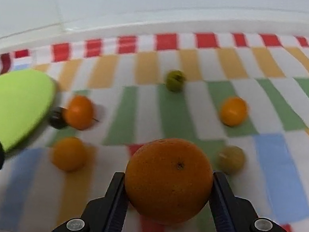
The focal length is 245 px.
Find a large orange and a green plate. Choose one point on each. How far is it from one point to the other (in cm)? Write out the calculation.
Large orange: pixel (169, 181), depth ≈ 9.7 cm
Green plate: pixel (3, 110), depth ≈ 31.6 cm
Gap in the image plane ≈ 25.9 cm
Depth gap = 31.6 - 9.7 = 21.9 cm
Total distance = √(gap in the image plane² + depth gap²) = √(25.9² + 21.9²) = 33.9 cm
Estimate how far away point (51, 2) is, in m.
0.400
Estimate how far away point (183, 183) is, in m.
0.097
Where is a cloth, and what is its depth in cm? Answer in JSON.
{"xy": [304, 118], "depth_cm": 28.1}
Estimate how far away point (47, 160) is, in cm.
24.7
